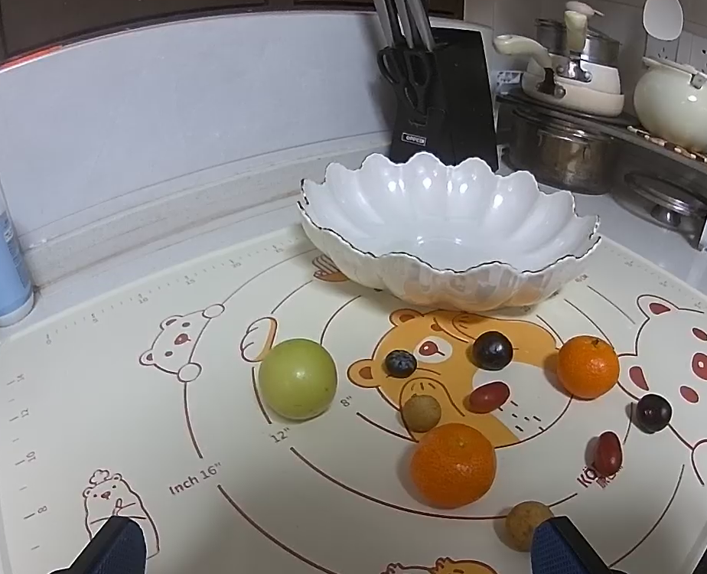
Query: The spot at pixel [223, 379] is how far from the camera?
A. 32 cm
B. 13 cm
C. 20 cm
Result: A
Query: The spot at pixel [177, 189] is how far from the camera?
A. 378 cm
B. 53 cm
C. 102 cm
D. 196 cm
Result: B
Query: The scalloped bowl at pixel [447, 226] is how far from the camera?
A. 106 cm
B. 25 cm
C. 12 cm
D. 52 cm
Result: D
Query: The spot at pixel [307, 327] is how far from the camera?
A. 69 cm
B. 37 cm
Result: B
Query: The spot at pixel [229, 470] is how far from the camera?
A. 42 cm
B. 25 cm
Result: B
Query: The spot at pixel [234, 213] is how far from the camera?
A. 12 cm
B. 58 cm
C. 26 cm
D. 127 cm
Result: B
